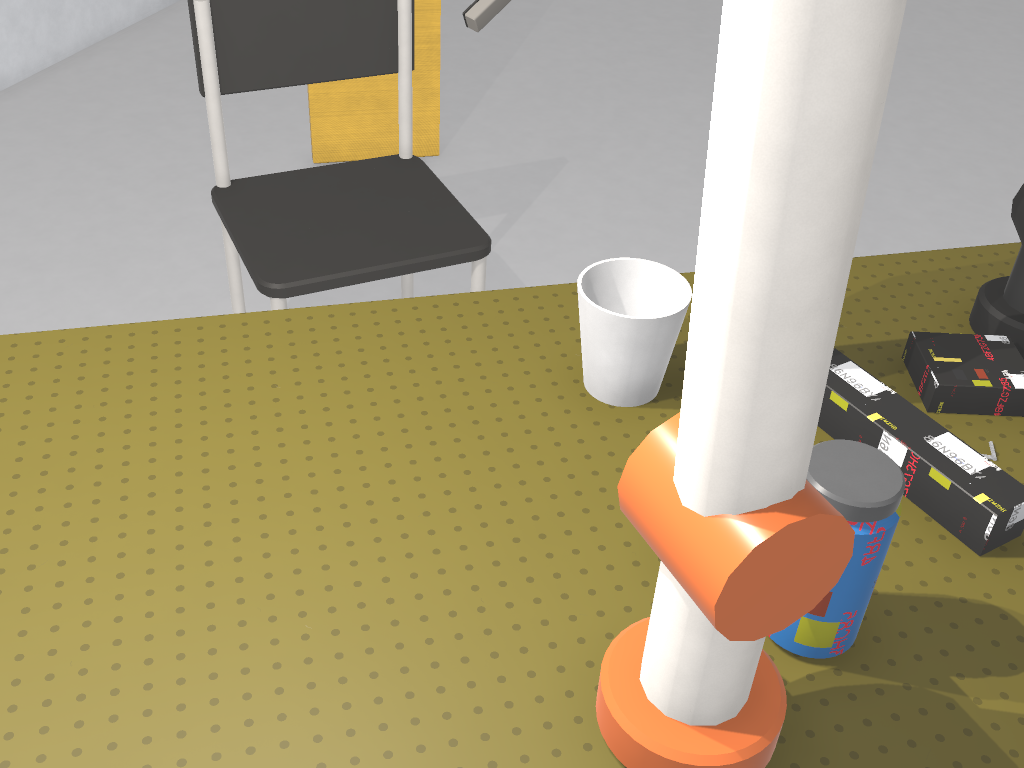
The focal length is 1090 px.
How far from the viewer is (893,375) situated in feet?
2.998

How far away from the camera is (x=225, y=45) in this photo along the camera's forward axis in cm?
198.4

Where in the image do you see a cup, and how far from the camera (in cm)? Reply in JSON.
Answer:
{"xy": [625, 341], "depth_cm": 81.3}

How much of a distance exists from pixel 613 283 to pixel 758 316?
1.478 feet

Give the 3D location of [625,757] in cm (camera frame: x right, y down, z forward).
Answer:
(6.2, 20.4, 59.6)

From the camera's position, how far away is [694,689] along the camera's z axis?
569 millimetres

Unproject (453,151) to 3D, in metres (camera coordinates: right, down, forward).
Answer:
(-0.180, -0.715, 3.361)

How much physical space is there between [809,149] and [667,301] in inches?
19.12

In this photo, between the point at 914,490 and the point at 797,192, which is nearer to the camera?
the point at 797,192

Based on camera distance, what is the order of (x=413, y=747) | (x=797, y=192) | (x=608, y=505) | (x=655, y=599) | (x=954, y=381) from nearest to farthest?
(x=797, y=192) < (x=655, y=599) < (x=413, y=747) < (x=608, y=505) < (x=954, y=381)

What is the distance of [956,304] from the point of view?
1009mm

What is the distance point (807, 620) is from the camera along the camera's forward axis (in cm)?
64.6

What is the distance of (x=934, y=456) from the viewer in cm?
77.0

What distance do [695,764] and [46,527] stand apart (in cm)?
44.7

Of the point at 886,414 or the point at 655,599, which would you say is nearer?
the point at 655,599

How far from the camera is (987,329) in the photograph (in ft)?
3.108

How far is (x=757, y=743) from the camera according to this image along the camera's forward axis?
580 mm

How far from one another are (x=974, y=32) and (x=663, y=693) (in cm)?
460.5
